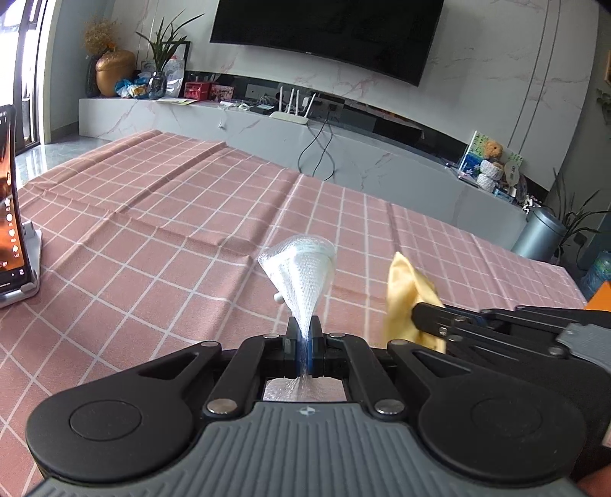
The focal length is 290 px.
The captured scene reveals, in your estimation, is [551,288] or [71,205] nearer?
[71,205]

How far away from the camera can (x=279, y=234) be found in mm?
336

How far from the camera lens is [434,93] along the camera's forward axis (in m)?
1.311

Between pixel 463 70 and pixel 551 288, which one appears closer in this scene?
pixel 551 288

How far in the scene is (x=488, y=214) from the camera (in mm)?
1389

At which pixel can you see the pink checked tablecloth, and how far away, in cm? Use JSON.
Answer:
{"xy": [172, 214], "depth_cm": 31.9}

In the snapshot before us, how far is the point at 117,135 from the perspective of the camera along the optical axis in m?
1.488

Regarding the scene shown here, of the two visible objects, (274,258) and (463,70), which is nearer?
(274,258)

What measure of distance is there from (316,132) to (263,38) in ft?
2.130

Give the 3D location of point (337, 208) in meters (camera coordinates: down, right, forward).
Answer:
(-0.071, 0.044, 0.430)

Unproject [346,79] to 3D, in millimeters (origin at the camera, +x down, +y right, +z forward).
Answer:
(-982, 215, 1377)

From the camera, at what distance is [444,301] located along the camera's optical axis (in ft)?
1.017

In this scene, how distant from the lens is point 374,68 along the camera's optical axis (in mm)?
1230

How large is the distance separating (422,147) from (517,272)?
4.309ft

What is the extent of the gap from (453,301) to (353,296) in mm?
138

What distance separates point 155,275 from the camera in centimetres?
23.7

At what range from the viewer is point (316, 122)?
1.418 meters

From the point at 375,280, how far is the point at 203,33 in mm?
1863
